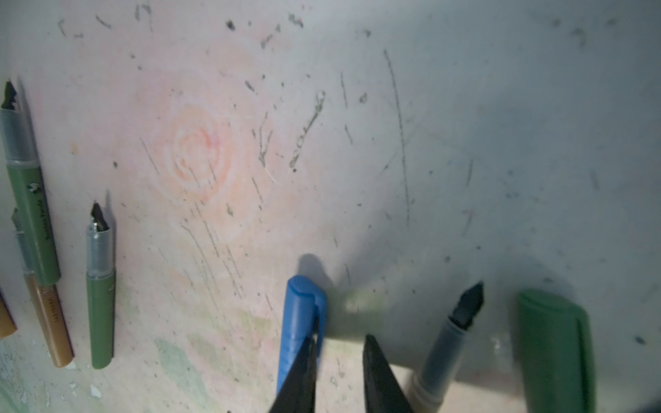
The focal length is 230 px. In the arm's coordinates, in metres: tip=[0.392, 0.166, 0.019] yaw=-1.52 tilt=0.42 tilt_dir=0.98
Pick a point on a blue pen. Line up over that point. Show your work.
Blue pen: pixel (304, 316)
Where the gripper would land: (339, 337)
Offset right in the image ≈ -0.011 m
Offset up in the image ≈ 0.013 m
Image right, in the arm's axes = (cos(yaw), sin(yaw)) = (cos(-1.52), sin(-1.52)) = (0.051, -0.999)
Image up, in the arm's axes = (-sin(yaw), cos(yaw)) = (0.999, 0.051)
Move = offset right × image right + offset up × image up = -0.011 × (0.051, -0.999) + 0.013 × (0.999, 0.051) = (0.012, 0.012) m
New position = tip + move = (0.392, 0.166) + (0.012, 0.012) = (0.404, 0.178) m
Distance to move = √(0.012² + 0.012²) = 0.017 m
Lined up already (within 0.02 m)? 0.017 < 0.02, so yes
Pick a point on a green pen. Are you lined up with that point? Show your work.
Green pen: pixel (100, 231)
Where the gripper would land: (339, 337)
Offset right in the image ≈ -0.137 m
Offset up in the image ≈ 0.032 m
Image right, in the arm's axes = (cos(yaw), sin(yaw)) = (cos(-1.52), sin(-1.52)) = (0.051, -0.999)
Image up, in the arm's axes = (-sin(yaw), cos(yaw)) = (0.999, 0.051)
Move = offset right × image right + offset up × image up = -0.137 × (0.051, -0.999) + 0.032 × (0.999, 0.051) = (0.025, 0.138) m
New position = tip + move = (0.392, 0.166) + (0.025, 0.138) = (0.417, 0.304) m
Distance to move = √(0.025² + 0.138²) = 0.140 m
Lined up (within 0.02 m)? 0.140 ≥ 0.02, so no
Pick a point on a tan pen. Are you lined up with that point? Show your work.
Tan pen: pixel (58, 341)
Where the gripper would land: (339, 337)
Offset right in the image ≈ -0.226 m
Offset up in the image ≈ -0.062 m
Image right, in the arm's axes = (cos(yaw), sin(yaw)) = (cos(-1.52), sin(-1.52)) = (0.051, -0.999)
Image up, in the arm's axes = (-sin(yaw), cos(yaw)) = (0.999, 0.051)
Move = offset right × image right + offset up × image up = -0.226 × (0.051, -0.999) + (-0.062) × (0.999, 0.051) = (-0.073, 0.223) m
New position = tip + move = (0.392, 0.166) + (-0.073, 0.223) = (0.319, 0.389) m
Distance to move = √((-0.073)² + 0.223²) = 0.235 m
Lined up (within 0.02 m)? 0.235 ≥ 0.02, so no
